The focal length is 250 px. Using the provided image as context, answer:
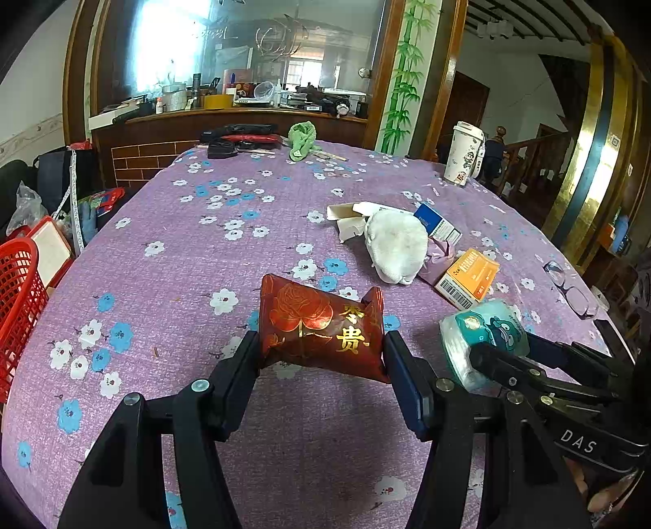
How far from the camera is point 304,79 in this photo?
0.766 m

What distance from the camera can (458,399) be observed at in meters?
0.064

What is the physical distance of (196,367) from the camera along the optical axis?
5.40 inches

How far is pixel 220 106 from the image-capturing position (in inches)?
25.65

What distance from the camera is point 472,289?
0.206m

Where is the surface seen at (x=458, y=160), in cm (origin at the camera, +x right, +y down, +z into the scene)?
(36.5, -29.7, 56.0)

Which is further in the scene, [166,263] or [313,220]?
[313,220]

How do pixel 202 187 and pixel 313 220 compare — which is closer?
pixel 313 220

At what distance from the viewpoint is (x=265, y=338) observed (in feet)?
0.341

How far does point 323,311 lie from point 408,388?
0.049 m

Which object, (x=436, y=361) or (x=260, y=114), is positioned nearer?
(x=436, y=361)

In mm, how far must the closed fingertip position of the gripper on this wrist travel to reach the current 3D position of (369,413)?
60

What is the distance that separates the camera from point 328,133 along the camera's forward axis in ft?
2.541

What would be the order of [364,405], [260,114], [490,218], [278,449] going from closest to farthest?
[278,449]
[364,405]
[490,218]
[260,114]

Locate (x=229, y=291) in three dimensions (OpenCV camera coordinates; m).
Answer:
(-0.076, 0.017, 0.193)

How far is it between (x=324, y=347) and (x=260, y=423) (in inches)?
2.70

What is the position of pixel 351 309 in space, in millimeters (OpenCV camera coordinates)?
(13, 18, 112)

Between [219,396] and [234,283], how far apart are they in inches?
5.54

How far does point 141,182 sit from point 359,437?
1.135 m

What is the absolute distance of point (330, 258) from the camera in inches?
9.73

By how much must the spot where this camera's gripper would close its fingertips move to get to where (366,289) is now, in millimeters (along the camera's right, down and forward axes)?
(38, -18, 90)

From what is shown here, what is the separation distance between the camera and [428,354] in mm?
174

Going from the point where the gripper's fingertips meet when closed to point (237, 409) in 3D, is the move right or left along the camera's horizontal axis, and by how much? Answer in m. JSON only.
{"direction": "left", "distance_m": 0.029}

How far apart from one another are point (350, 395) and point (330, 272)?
116 millimetres

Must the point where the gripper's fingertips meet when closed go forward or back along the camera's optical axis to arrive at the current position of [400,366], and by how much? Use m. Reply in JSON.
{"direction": "back", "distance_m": 0.041}

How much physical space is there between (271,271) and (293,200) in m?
0.151

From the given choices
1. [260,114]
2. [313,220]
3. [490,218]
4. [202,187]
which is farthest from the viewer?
[260,114]
